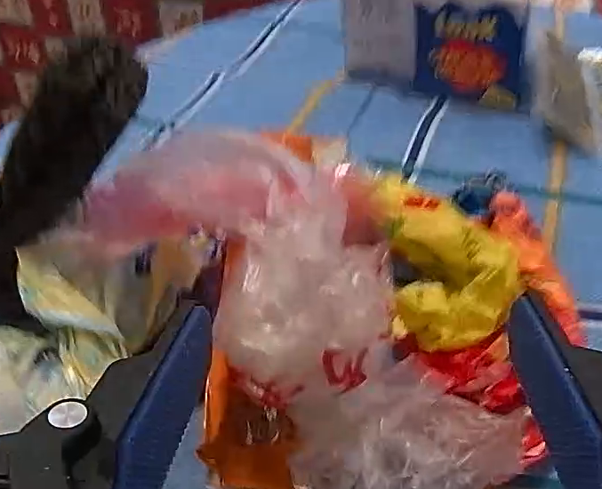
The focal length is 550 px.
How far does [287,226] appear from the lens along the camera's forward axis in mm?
151

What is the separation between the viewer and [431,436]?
0.140 m

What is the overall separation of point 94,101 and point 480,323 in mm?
145

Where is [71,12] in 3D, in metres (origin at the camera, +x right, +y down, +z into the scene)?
(-0.381, -0.359, 0.776)

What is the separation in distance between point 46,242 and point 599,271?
0.229m

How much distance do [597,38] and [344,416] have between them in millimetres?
364

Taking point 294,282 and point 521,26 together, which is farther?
point 521,26

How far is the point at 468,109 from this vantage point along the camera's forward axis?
1.070 ft

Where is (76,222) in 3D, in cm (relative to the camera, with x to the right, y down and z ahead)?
(-8.2, -0.6, 18.8)

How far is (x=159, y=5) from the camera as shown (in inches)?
27.21

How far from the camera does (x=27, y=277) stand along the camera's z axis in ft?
0.583

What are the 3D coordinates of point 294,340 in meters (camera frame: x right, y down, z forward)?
(-0.002, 0.024, 0.139)

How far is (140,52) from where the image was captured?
42.8cm

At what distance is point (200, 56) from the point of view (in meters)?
0.408

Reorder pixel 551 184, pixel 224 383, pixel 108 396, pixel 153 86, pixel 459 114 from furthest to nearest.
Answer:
pixel 153 86
pixel 459 114
pixel 551 184
pixel 224 383
pixel 108 396

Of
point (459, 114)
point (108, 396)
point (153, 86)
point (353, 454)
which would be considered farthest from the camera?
point (153, 86)

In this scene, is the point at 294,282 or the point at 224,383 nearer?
the point at 294,282

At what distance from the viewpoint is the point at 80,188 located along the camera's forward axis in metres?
0.176

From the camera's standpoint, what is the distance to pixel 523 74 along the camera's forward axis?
1.037 feet

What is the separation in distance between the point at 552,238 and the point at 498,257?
0.075 m

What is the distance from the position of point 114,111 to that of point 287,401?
0.100 metres

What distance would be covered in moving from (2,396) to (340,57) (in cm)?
33.3

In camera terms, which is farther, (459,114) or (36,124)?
(459,114)
